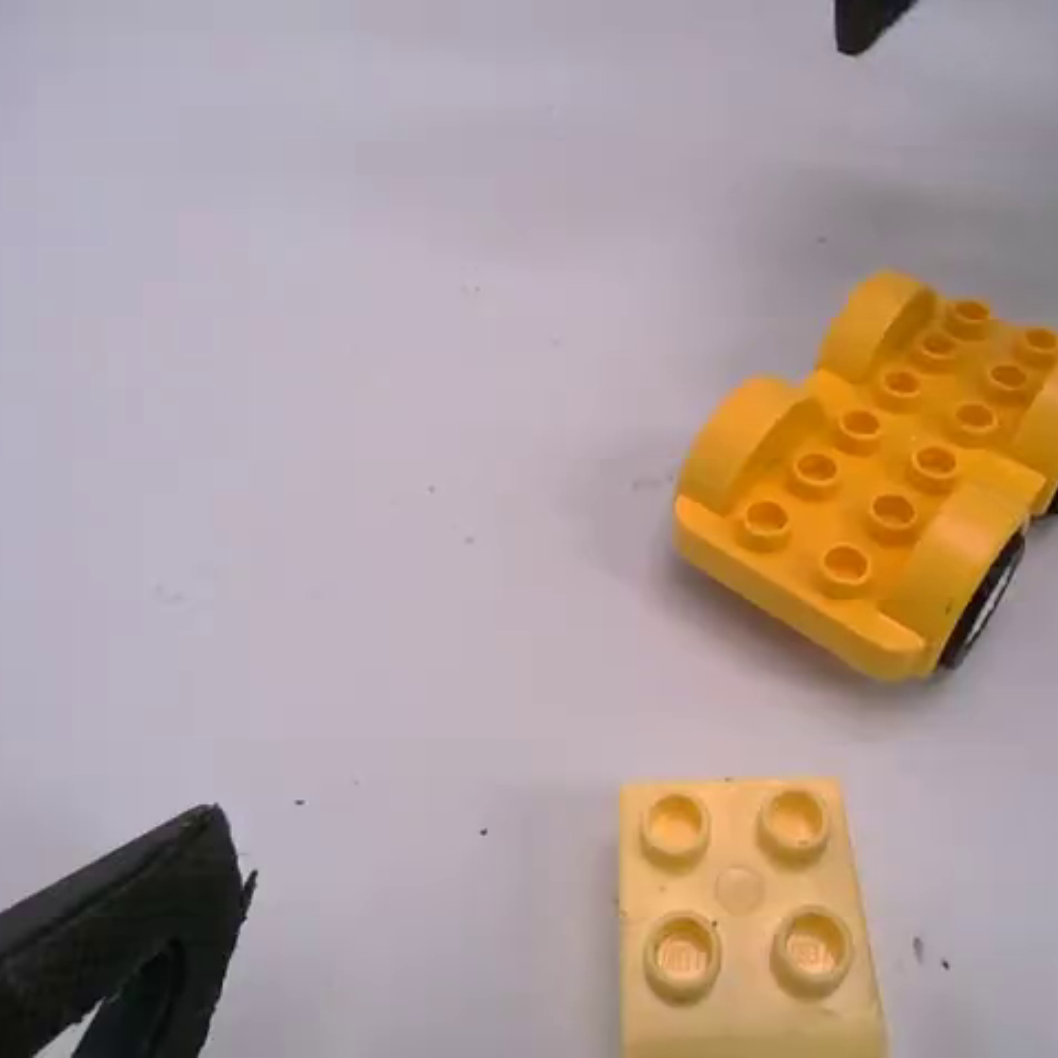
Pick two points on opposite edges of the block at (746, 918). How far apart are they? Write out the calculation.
Actual size ≈ 3.2 cm
Edges: (620, 918), (862, 918)
Size in pixels = 862 − 620 = 242 px
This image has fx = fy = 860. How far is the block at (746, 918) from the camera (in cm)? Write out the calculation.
Distance = focal length × actual size / size in pixels = 860 × 3.2 / 242 = 11.4 cm
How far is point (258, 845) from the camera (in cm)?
13.8
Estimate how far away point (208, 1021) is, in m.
0.088
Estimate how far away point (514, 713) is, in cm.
15.4
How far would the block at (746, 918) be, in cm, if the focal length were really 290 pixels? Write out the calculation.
Distance = focal length × actual size / size in pixels = 290 × 3.2 / 242 = 3.8 cm
